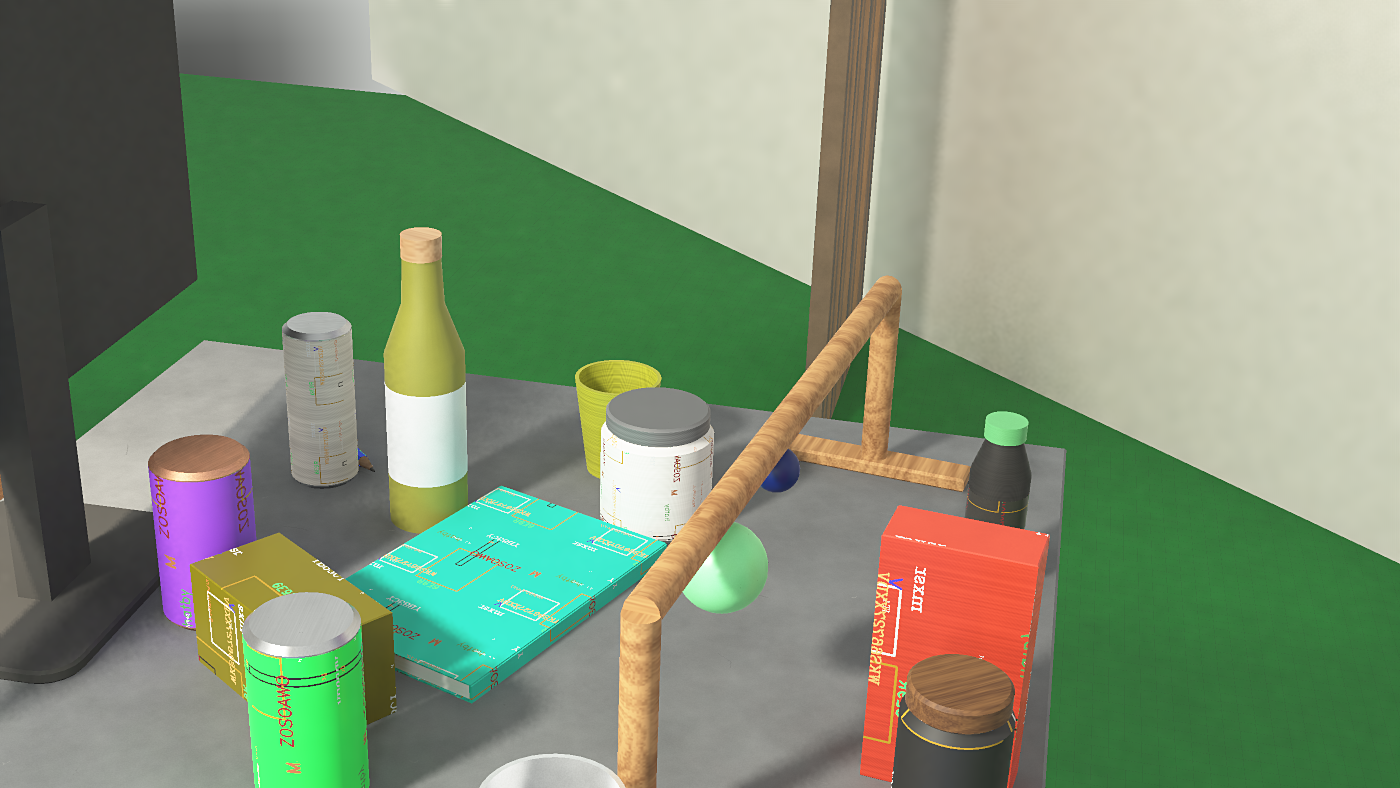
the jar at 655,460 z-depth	129 centimetres
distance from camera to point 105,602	120 centimetres
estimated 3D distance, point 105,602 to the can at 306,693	30 centimetres
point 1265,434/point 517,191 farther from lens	point 517,191
